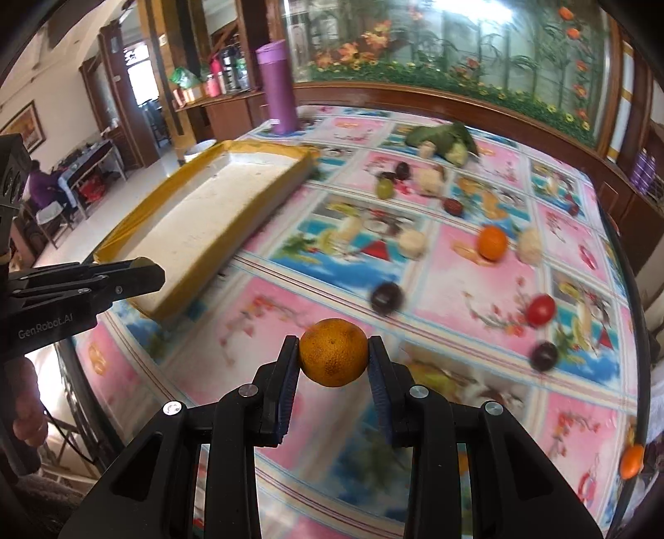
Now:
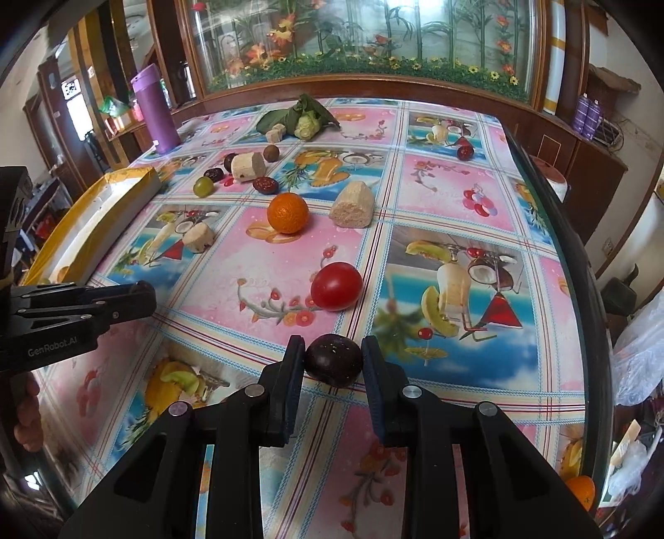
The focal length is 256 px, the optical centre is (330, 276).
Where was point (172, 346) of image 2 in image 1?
[414, 350]
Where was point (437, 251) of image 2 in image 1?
[574, 292]
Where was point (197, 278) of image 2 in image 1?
[423, 285]
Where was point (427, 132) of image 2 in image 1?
[544, 182]
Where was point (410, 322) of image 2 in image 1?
[569, 339]
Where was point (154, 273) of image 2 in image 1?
[358, 269]
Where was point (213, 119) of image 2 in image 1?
[333, 112]
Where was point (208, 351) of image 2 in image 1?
[456, 355]
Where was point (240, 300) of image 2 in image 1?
[471, 311]
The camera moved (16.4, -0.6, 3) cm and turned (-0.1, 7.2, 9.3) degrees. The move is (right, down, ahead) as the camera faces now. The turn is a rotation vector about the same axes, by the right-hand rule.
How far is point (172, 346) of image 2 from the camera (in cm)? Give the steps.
Same point in image 1: (414, 350)
Lens distortion: too large to triangulate
Depth by eye ~ 15.6 cm
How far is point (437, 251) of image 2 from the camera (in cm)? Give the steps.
Same point in image 1: (574, 292)
Lens distortion: too large to triangulate
Depth by eye ~ 18.9 cm
